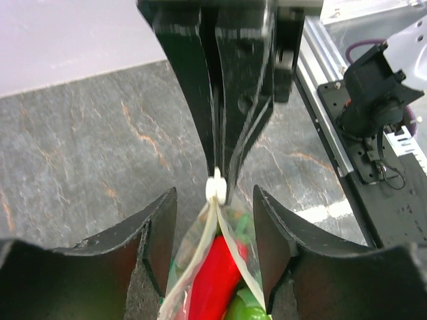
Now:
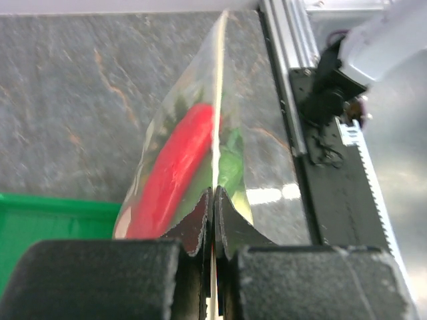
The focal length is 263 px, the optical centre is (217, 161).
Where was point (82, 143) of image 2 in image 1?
[119, 195]
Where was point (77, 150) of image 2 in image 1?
[115, 204]
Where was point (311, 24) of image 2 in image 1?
[331, 36]
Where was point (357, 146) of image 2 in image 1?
[414, 155]
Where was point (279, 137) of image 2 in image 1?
[320, 158]
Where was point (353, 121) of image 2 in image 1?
[402, 127]
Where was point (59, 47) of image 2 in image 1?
[90, 107]
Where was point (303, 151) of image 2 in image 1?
[350, 169]
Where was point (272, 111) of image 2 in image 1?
[307, 132]
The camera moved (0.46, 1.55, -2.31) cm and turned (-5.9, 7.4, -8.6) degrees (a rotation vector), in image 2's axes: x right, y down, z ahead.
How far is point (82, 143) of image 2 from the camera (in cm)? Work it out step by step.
Match in image 1: (119, 195)
Lens distortion: small
Without the rotation = (119, 195) rotated by (5.9, -7.4, 8.6) degrees = (77, 151)
Parallax in y = 151 - 143 = 8 px, too small to triangulate
Depth by eye ~ 43.5 cm
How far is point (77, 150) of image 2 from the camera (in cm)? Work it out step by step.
Match in image 1: (115, 204)
Lens distortion: small
Without the rotation = (115, 204) rotated by (5.9, -7.4, 8.6) degrees = (71, 159)
Parallax in y = 159 - 150 = 9 px, too small to triangulate
Depth by eye ~ 43.0 cm
